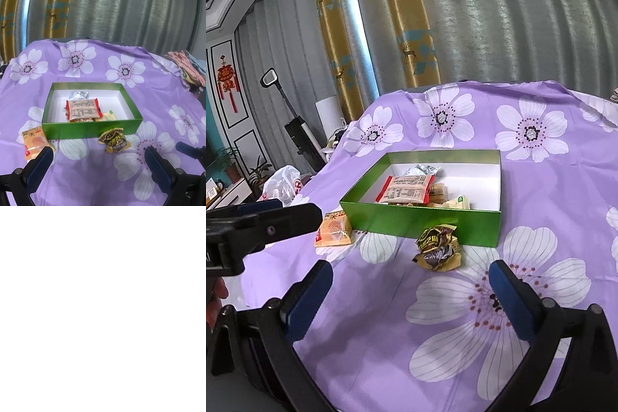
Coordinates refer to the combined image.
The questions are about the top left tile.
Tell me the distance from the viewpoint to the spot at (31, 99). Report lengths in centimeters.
~37.2 centimeters
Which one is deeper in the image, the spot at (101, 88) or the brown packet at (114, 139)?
The spot at (101, 88)
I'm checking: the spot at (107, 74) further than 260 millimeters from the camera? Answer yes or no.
Yes
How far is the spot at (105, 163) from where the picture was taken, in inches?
~9.7 inches
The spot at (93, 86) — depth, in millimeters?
~423 millimeters
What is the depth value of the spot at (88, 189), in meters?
~0.186 meters
